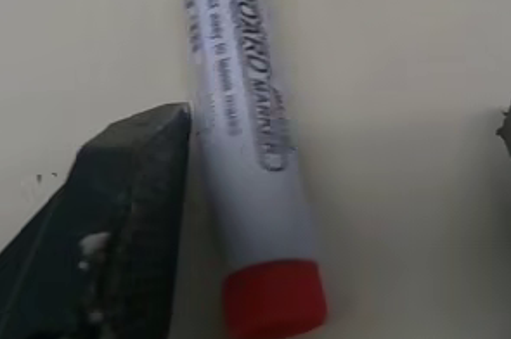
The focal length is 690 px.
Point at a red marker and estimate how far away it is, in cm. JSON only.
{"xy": [250, 159], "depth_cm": 9.5}
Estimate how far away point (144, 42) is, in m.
0.12
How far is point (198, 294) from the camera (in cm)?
9.7
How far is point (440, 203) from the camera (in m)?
0.10
